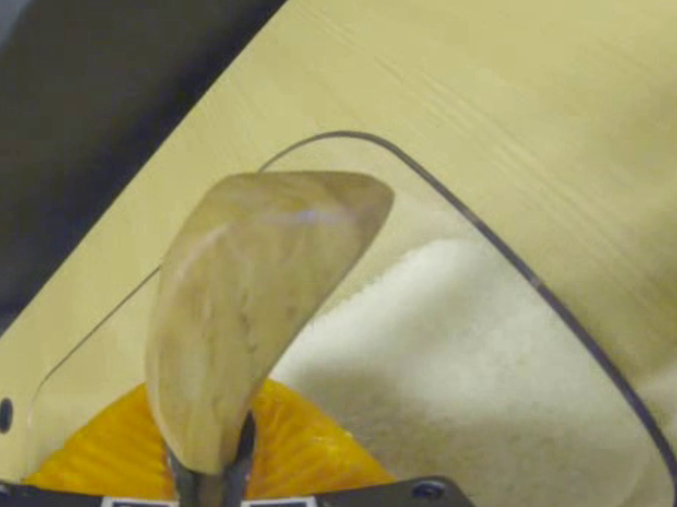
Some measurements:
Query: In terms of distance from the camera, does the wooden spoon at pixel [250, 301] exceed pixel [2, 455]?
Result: No
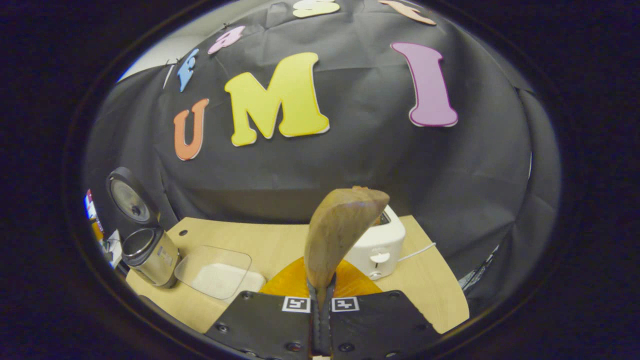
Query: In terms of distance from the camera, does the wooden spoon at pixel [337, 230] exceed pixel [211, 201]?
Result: No
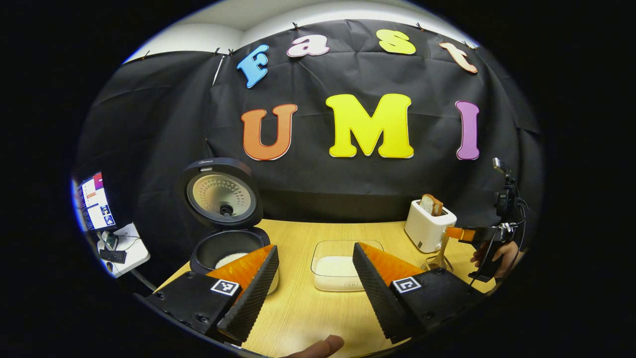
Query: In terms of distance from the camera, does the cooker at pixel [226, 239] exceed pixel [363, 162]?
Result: No
